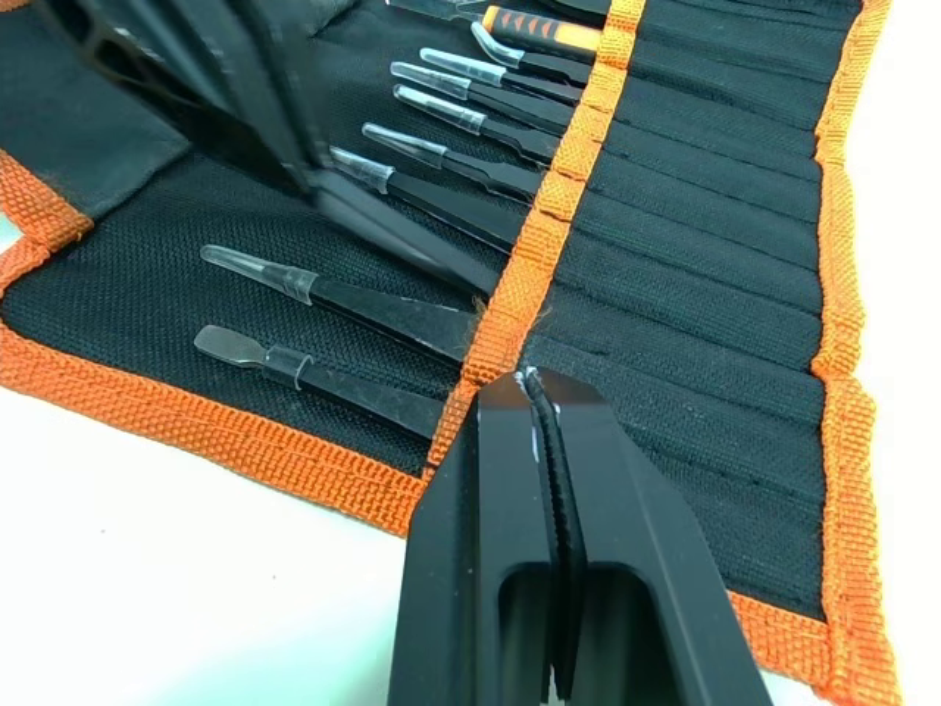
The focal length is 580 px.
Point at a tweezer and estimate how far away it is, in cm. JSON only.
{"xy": [505, 180], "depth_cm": 14.5}
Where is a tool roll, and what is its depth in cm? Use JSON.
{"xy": [678, 278], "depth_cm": 12.9}
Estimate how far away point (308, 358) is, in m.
0.112
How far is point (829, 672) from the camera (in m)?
0.088
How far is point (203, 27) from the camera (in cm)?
9.3
